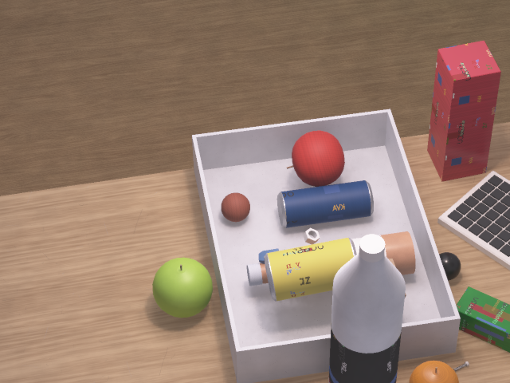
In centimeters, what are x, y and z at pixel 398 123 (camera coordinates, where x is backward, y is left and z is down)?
(-331.9, -31.4, -15.0)

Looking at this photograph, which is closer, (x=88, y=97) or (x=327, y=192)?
(x=327, y=192)

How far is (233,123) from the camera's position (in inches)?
130.87

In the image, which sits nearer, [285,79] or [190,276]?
[190,276]

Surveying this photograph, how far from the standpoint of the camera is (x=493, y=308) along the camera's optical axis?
6.730 ft

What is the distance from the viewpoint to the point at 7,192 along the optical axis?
319.2cm

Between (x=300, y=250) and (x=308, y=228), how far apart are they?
170 millimetres

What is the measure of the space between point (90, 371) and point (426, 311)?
470 millimetres

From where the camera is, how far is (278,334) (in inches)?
81.49

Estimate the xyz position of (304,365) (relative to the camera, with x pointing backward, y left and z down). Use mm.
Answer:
(-2012, -66, 232)

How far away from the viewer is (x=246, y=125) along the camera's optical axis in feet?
10.888

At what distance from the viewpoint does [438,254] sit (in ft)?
6.787

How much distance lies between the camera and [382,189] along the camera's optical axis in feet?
7.378

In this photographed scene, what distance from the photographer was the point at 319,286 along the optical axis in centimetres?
202.5

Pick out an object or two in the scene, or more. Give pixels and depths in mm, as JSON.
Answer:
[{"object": "nut", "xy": [311, 233], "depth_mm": 2126}, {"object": "bottle", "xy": [366, 317], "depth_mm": 1807}]

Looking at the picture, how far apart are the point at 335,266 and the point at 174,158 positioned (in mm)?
1280

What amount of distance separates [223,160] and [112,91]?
3.839ft

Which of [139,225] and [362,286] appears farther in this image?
[139,225]
